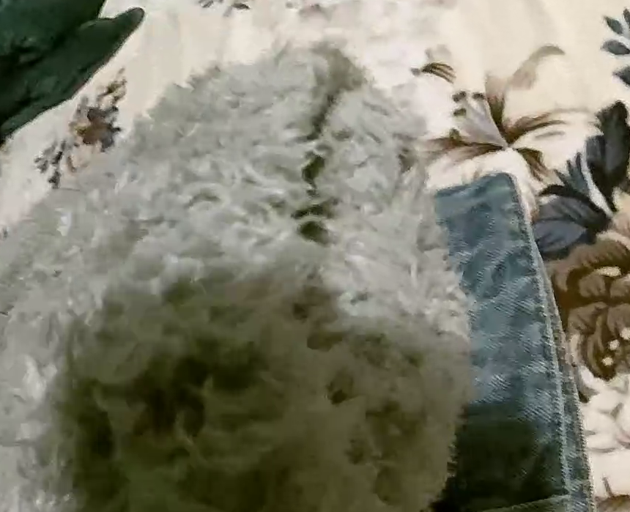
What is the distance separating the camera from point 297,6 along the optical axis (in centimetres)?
41.2

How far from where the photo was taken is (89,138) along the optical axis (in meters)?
0.54

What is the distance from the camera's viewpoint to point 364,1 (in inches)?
14.35

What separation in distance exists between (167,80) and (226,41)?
86 mm

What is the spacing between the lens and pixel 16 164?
66.4 centimetres

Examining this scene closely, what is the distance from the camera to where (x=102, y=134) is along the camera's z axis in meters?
0.52

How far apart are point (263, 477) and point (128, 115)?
1.764 ft

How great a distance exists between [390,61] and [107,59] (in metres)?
0.47

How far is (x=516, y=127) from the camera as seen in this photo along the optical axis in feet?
0.89

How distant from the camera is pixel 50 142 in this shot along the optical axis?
0.61 metres

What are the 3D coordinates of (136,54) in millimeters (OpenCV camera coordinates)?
(-223, -290, 550)

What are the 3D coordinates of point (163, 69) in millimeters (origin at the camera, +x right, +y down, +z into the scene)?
(-167, -235, 499)

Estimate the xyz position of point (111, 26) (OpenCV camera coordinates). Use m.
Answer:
(-0.296, -0.393, 0.620)

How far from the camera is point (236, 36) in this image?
0.45 metres

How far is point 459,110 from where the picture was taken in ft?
0.97

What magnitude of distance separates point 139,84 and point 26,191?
0.27m
